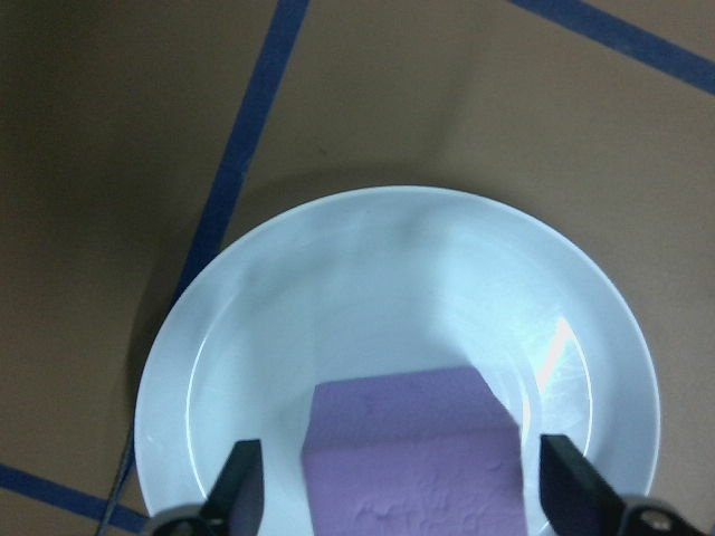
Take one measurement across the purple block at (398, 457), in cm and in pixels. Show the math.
Physical size ≈ 6.4 cm
Edges: (303, 464), (519, 449)
Apparent size = sqrt((519 - 303)^2 + (464 - 449)^2) = 217 px
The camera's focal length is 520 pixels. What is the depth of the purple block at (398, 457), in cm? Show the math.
Distance = focal length * physical size / apparent size = 520 * 6.4 / 217 = 15.3 cm
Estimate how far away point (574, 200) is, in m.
0.202
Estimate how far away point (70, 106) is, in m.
0.193
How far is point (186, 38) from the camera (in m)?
0.189
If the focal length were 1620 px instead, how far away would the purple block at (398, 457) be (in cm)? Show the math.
Distance = focal length * physical size / apparent size = 1620 * 6.4 / 217 = 47.8 cm
